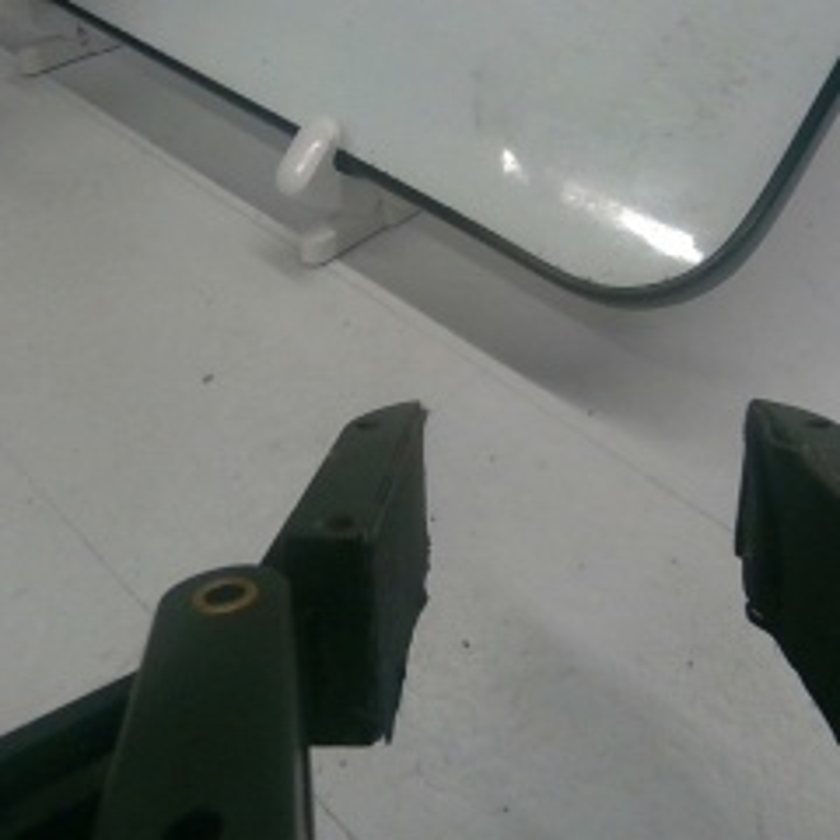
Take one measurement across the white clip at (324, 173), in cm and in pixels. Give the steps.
Actual span ≈ 3.4 cm
Edges: (301, 131), (360, 238)
Span in pixels = sqrt((360 - 301)^2 + (238 - 131)^2) = 122 px
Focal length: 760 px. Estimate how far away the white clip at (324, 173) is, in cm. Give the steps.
Distance from the camera = focal length * actual span / span in pixels = 760 * 3.4 / 122 = 21.2 cm
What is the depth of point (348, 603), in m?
0.07
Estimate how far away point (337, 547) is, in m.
0.07
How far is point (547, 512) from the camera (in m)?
0.17
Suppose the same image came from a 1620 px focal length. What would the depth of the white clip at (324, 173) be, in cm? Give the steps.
Distance from the camera = focal length * actual span / span in pixels = 1620 * 3.4 / 122 = 45.1 cm
